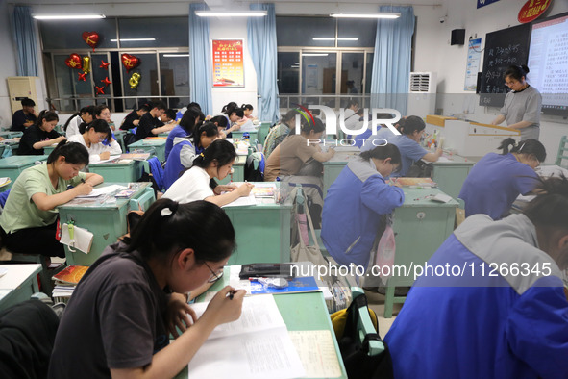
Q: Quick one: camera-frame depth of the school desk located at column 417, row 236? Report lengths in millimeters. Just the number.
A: 3383
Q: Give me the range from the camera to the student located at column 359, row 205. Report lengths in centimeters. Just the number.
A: 323.0
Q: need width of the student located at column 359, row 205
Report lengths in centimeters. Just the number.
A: 40.5
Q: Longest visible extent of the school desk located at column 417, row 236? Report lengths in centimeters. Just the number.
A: 88.9
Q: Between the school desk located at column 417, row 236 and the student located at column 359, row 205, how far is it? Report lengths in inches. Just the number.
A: 18.9
